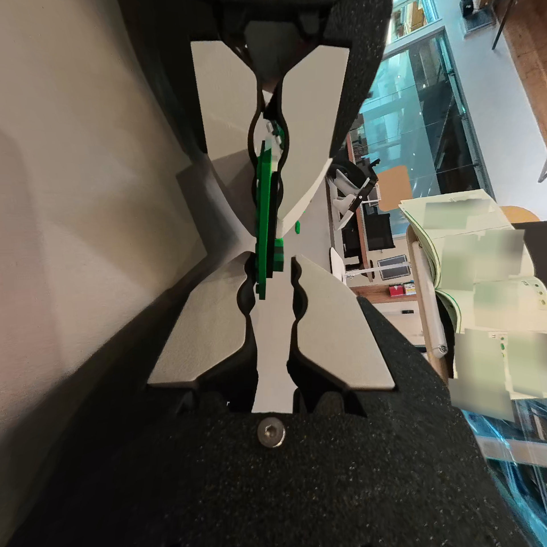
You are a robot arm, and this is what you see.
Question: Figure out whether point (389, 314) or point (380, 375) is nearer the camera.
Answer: Point (380, 375).

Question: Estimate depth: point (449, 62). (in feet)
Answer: 13.1 feet.

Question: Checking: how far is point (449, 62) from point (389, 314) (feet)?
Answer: 14.9 feet.

